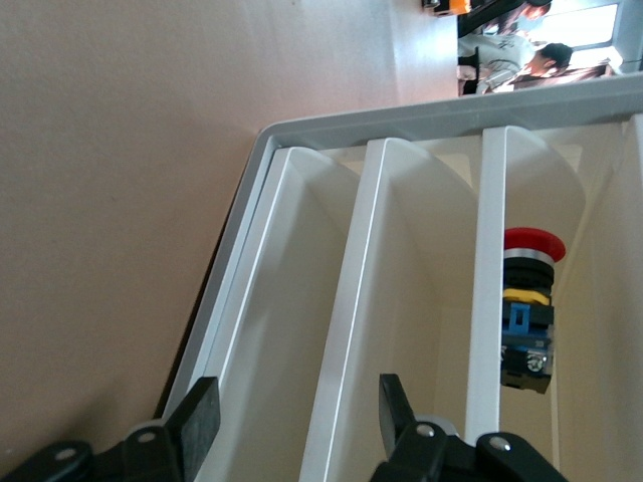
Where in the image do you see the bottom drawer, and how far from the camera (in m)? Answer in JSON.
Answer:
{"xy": [301, 301], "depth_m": 0.281}

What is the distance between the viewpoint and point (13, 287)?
0.138m

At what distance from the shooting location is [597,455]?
0.231 m

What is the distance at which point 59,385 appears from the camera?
0.154m

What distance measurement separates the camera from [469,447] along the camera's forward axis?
110 millimetres

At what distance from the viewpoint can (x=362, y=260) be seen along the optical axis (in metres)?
0.207

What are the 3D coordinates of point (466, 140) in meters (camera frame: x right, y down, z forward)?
(0.083, -0.062, 0.227)

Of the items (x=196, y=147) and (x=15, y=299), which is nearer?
(x=15, y=299)

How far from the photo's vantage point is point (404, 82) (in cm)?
63.3

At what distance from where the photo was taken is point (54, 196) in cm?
15.0

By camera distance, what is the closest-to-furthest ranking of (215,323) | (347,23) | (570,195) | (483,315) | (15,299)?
(15,299), (483,315), (215,323), (570,195), (347,23)

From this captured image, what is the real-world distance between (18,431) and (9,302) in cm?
4.8

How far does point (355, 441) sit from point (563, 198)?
194 mm

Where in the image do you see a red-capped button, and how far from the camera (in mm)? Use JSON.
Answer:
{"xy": [527, 306], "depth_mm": 180}

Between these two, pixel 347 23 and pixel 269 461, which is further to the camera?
pixel 347 23

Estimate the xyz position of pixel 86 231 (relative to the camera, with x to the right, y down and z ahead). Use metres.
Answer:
(-0.099, -0.006, 0.162)

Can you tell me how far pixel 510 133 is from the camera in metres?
0.208

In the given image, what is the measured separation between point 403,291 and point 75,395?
209 mm

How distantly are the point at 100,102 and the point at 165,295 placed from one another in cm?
9.5
